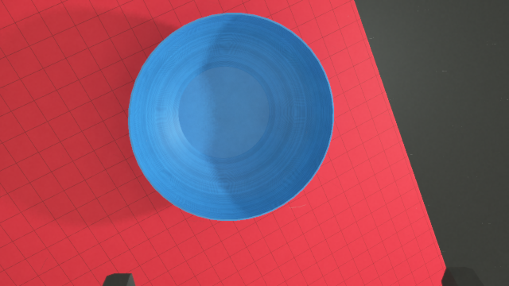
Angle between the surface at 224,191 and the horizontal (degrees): 49
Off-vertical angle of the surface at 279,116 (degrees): 54
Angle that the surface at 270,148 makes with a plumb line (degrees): 52
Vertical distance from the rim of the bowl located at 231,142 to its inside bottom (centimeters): 7.5
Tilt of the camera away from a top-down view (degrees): 19
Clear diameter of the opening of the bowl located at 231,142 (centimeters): 21.6
